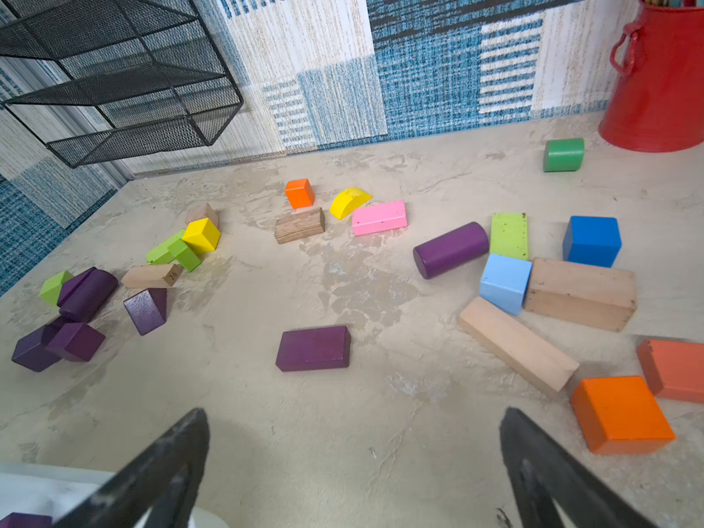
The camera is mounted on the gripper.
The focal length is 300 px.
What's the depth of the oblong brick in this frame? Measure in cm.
24.4 centimetres
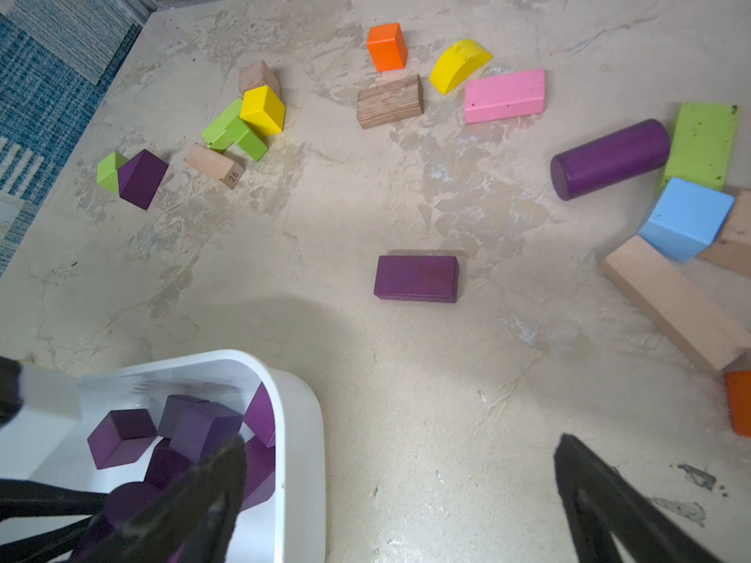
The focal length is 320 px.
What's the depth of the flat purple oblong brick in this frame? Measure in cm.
22.7 centimetres
